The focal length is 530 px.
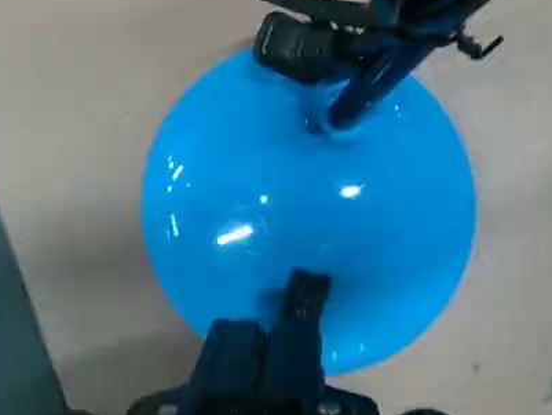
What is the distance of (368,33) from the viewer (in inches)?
5.51

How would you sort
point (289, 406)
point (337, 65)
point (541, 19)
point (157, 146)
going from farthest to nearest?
point (541, 19), point (157, 146), point (337, 65), point (289, 406)

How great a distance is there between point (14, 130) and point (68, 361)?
0.311 ft

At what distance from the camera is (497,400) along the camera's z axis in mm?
229

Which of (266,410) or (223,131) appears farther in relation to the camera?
(223,131)

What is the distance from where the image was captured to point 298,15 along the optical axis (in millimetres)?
204

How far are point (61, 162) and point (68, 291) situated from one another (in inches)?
2.05

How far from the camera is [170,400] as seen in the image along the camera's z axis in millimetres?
108

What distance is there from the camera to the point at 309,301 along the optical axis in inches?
7.33

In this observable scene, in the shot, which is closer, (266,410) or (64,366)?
(266,410)

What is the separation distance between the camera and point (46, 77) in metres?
0.219

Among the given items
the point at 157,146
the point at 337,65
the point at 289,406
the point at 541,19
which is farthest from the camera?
the point at 541,19

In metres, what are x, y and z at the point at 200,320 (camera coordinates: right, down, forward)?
(-0.029, 0.044, 0.211)

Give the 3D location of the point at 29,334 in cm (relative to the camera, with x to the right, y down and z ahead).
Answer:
(-9.6, 4.9, 21.3)

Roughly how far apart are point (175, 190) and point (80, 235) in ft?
0.140

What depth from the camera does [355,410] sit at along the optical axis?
0.342ft

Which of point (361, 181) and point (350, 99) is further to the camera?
point (361, 181)

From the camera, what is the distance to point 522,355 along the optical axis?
0.231 metres

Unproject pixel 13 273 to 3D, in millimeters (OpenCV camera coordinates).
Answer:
(-103, 26, 214)

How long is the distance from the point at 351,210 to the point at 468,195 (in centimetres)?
5.0

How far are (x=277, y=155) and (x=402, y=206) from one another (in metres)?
0.056

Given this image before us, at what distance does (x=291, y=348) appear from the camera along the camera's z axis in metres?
0.130

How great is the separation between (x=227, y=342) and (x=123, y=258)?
0.331 feet
